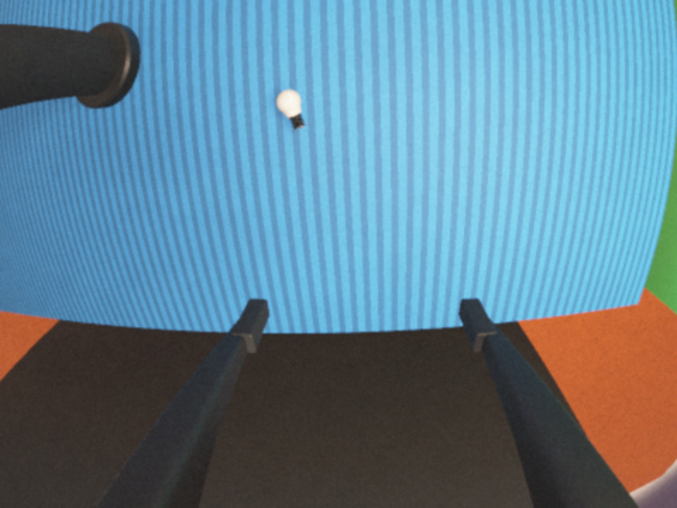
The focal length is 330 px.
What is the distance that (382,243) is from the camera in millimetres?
309

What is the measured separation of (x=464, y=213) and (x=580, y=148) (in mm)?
141

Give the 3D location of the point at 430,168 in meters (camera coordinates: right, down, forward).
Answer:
(0.080, -0.075, 0.278)

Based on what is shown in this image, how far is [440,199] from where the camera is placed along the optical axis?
0.288 m

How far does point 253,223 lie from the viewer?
310mm

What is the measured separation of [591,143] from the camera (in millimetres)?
249

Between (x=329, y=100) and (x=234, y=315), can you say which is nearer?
(x=329, y=100)

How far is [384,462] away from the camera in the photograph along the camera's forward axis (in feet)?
1.524

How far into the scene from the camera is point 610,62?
0.211 metres

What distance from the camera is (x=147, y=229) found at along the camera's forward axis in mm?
320

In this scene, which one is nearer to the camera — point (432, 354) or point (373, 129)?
point (373, 129)

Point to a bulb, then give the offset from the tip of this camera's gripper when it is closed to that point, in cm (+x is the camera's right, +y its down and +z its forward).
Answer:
[291,107], offset (-4.8, -13.4, 14.1)

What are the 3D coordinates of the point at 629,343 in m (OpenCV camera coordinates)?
(1.678, 0.532, 1.347)

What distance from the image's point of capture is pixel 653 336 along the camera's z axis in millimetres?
1324

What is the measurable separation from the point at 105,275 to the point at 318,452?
1.395ft

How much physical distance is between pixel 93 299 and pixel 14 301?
10.07 inches

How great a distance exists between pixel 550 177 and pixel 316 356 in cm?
61.0

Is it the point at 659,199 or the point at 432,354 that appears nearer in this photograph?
the point at 659,199
